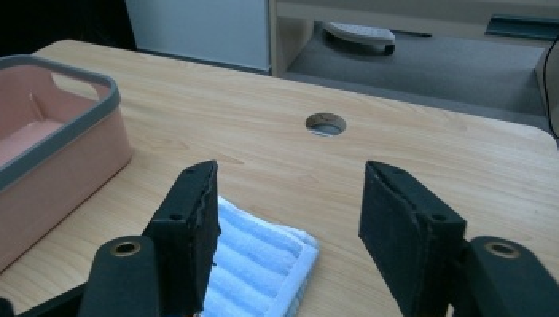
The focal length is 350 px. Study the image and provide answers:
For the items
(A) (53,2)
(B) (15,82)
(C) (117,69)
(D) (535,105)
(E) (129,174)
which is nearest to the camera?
(E) (129,174)

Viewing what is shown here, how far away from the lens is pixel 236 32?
1512 mm

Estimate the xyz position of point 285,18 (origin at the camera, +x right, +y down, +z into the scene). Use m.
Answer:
(0.027, -0.621, 1.548)

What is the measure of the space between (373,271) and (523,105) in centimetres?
153.7

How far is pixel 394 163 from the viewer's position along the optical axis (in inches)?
14.87

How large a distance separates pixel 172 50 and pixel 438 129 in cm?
151.8

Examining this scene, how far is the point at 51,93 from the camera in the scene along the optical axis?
1.335ft

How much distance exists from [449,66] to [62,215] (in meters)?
1.812

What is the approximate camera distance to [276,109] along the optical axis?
45.7 cm

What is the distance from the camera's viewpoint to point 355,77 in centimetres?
165.2

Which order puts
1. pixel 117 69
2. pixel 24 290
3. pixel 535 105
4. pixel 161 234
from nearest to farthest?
pixel 161 234
pixel 24 290
pixel 117 69
pixel 535 105

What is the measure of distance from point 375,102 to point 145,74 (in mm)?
348

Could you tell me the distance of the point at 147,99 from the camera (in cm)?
47.9

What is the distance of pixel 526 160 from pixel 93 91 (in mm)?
515

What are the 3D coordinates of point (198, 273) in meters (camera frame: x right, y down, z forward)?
(-0.018, 0.025, 0.073)

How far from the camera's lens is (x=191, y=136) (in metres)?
0.414

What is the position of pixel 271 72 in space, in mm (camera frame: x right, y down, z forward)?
(-38, -394, 1596)

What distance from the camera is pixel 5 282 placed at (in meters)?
0.272

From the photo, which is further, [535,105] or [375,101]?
[535,105]

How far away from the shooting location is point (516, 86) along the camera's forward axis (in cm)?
158.0

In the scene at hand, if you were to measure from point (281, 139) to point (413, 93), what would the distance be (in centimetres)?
130.2

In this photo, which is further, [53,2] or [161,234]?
[53,2]

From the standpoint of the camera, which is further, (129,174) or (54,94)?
(54,94)
